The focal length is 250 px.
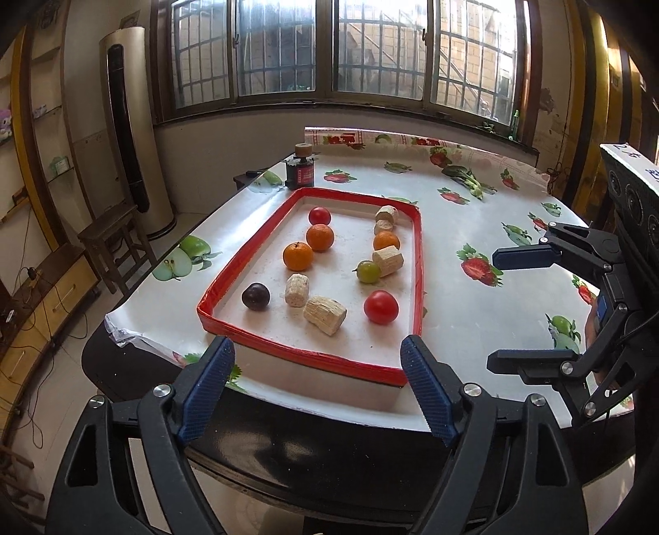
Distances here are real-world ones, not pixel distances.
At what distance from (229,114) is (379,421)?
5.939ft

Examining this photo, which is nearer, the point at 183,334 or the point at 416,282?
the point at 183,334

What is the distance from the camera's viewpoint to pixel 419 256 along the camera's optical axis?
0.944 ft

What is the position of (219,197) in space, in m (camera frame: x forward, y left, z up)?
(1.847, 0.766, 0.571)

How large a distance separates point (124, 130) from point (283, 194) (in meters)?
1.627

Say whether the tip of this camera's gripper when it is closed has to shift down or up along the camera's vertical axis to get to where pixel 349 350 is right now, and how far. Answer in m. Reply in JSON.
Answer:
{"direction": "down", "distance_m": 0.038}

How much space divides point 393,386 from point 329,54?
1.694m

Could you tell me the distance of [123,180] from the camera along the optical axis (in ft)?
4.596

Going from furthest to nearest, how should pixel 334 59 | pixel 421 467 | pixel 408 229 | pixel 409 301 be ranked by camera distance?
pixel 334 59 > pixel 408 229 > pixel 409 301 > pixel 421 467

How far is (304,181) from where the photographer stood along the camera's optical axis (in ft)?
1.594

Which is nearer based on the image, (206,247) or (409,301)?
(409,301)

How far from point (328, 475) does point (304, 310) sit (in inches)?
5.81

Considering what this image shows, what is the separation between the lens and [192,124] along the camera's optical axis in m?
1.478

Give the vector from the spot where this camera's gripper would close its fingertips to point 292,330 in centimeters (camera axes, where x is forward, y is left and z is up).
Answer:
(10.7, 2.3, -2.3)

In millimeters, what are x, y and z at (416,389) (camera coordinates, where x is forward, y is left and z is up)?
(90, -41, -49)

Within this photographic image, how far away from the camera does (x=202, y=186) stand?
5.907 feet

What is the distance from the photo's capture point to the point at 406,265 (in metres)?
0.312

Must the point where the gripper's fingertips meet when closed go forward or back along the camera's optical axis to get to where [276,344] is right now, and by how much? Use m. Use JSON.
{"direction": "forward", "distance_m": 0.064}

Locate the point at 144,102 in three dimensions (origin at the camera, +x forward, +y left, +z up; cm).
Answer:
(119.9, 122.7, 120.0)

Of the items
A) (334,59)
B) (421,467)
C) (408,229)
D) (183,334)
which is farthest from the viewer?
(334,59)

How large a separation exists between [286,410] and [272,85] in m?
1.889

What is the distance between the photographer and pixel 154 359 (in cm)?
19.4

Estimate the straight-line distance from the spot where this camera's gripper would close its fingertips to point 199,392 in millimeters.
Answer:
69

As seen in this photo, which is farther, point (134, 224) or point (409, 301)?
point (134, 224)

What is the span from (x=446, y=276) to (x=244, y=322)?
0.250 metres

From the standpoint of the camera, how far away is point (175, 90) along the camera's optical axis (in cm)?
146.4

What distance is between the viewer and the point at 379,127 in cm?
125.9
